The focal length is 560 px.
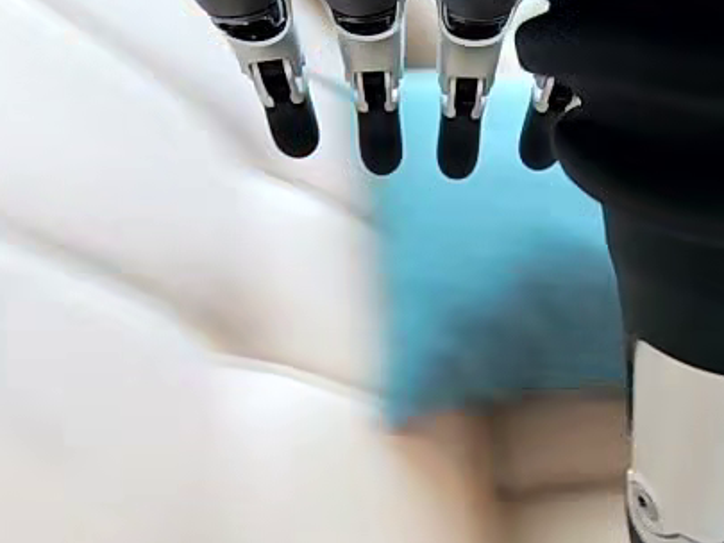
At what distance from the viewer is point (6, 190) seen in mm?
298

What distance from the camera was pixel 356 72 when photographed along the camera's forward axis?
0.521 feet

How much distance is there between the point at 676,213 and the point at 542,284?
14.12 inches

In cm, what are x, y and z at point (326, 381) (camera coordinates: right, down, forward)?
(-2.4, 7.6, 38.8)

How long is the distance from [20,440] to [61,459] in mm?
18

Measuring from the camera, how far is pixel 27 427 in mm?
256

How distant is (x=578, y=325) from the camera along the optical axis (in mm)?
406

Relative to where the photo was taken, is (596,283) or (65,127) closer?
(65,127)

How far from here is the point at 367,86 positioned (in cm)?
16.2

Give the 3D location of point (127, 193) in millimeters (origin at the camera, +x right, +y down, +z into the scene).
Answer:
(-136, -46, 347)

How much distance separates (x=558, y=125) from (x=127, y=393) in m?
0.28

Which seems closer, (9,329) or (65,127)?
(9,329)

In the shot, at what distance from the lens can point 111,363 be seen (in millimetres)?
293

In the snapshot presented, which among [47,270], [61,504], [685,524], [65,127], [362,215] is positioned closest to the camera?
[685,524]

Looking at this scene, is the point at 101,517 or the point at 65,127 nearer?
the point at 101,517

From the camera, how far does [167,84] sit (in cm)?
41.1

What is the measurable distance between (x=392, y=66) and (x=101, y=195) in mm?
236

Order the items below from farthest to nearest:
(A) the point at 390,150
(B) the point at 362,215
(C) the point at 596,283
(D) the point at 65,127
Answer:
(B) the point at 362,215 > (C) the point at 596,283 > (D) the point at 65,127 > (A) the point at 390,150

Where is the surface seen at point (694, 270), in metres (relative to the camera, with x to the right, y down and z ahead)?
(0.037, 0.000, 0.059)

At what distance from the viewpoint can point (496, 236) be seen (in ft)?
1.36

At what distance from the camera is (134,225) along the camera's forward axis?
0.34 metres

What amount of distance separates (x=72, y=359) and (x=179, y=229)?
0.11 m
